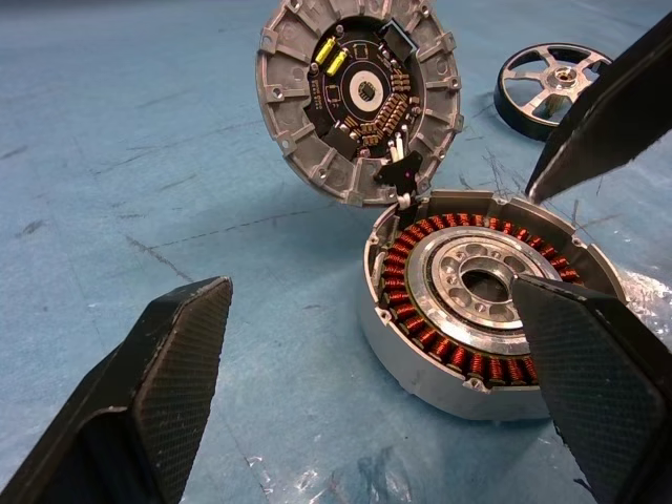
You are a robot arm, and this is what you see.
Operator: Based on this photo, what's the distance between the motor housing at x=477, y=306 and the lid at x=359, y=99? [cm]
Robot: 9.1 centimeters
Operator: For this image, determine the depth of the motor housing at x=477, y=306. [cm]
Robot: 14.7 centimeters
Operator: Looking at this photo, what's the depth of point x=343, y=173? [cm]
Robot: 16.2 centimeters
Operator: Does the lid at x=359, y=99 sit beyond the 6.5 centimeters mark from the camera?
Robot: yes
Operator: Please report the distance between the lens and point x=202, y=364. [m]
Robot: 0.085 meters
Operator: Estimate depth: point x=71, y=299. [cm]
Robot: 17.1 centimeters
